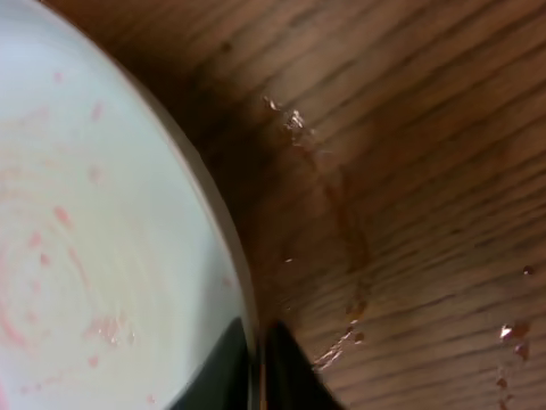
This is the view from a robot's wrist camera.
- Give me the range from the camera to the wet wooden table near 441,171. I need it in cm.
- Roughly 12.9 cm.
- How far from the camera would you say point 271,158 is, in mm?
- Roughly 140 mm.
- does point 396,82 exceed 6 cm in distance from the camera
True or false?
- True.
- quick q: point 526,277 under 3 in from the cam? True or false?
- False.
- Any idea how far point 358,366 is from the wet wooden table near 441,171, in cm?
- Roughly 8.7 cm.
